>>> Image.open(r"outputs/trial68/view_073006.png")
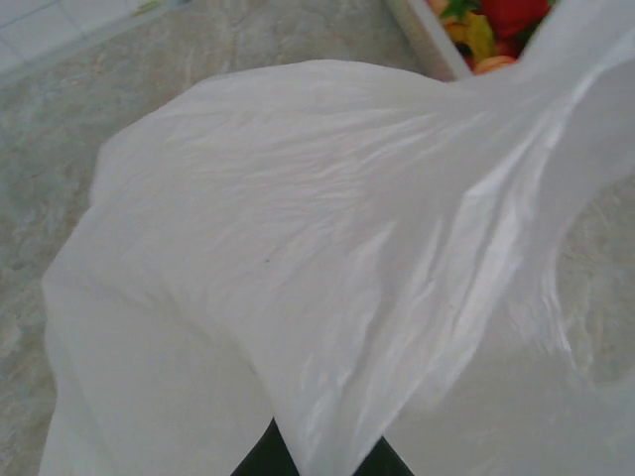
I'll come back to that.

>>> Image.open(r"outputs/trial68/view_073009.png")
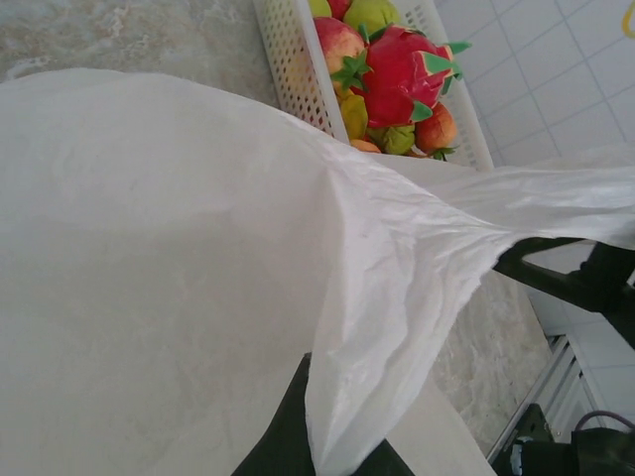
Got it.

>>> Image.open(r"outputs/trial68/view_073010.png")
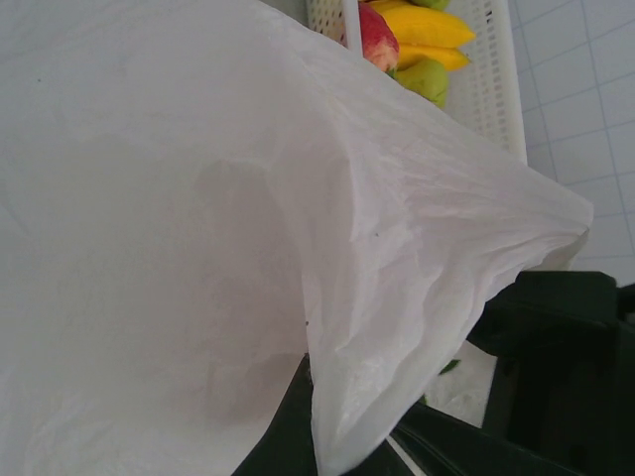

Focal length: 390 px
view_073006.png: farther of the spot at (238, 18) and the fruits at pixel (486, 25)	the spot at (238, 18)
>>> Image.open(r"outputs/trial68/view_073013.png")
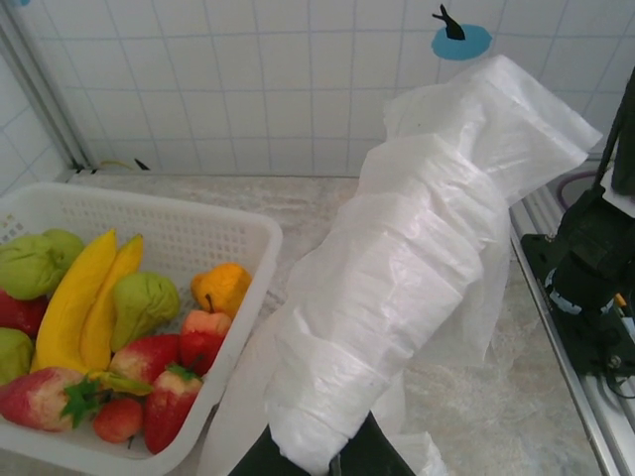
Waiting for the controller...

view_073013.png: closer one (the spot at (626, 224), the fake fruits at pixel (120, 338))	the spot at (626, 224)
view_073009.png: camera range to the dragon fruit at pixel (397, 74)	36.0 cm
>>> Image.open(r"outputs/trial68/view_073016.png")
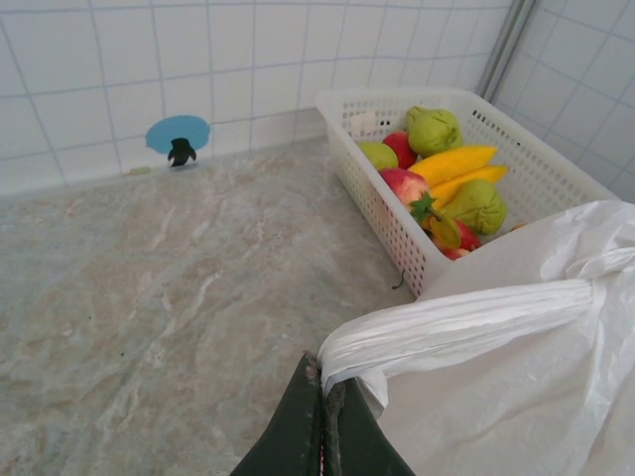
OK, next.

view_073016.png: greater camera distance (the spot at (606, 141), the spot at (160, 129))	the spot at (606, 141)
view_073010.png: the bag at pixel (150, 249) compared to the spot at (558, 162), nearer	the bag at pixel (150, 249)
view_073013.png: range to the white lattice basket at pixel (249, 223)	41.6 cm
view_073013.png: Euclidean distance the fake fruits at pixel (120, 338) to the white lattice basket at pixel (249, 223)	17.9 cm
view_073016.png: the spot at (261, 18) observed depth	50.3 cm
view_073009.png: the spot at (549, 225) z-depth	14.9 cm
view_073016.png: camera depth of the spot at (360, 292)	41.8 cm
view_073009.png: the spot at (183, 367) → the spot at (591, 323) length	71.9 cm
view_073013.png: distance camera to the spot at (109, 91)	64.6 cm
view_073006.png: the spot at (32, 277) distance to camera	39.1 cm
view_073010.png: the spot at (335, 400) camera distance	6.9 cm
